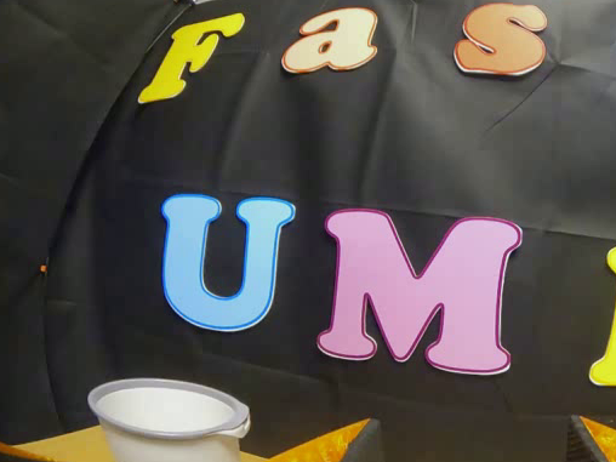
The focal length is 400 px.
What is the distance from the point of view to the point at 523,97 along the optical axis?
60.3 cm

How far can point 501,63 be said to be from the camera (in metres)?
0.635

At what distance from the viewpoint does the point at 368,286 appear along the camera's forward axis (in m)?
0.637

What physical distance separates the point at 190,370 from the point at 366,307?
1.422 feet

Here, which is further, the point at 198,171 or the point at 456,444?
the point at 198,171

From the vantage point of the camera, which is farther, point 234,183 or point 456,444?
point 234,183

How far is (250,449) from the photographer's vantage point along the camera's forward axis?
2.287ft

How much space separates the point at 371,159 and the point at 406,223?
0.150 meters

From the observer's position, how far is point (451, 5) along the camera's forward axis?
724 mm

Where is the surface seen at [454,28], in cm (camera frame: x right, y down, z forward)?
(26.2, -50.7, 69.9)

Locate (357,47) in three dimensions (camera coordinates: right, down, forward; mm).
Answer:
(66, -446, 761)

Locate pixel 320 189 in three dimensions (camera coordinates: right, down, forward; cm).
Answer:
(2.1, -8.3, 70.7)

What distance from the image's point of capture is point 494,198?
58.2cm

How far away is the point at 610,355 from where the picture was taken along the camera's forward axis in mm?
457

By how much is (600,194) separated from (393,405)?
0.557m

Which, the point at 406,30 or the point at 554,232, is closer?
the point at 554,232

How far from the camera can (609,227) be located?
49.7 cm

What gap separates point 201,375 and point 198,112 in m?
0.639

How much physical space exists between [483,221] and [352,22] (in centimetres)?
61.2

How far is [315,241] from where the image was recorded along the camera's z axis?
27.31 inches

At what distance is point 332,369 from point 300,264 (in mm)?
214
